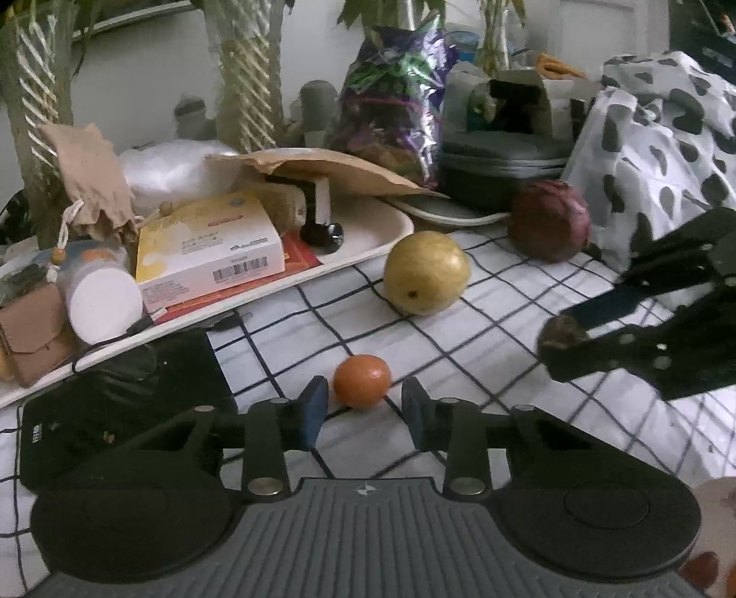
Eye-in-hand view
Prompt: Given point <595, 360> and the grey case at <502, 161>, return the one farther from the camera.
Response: the grey case at <502, 161>

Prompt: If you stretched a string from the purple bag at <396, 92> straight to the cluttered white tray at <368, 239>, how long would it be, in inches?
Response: about 6.2 in

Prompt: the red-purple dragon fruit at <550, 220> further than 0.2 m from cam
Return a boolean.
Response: true

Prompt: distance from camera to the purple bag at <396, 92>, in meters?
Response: about 0.291 m

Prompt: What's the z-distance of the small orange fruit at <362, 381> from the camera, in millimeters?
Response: about 156 mm

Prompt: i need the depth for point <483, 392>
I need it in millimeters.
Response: about 172 mm

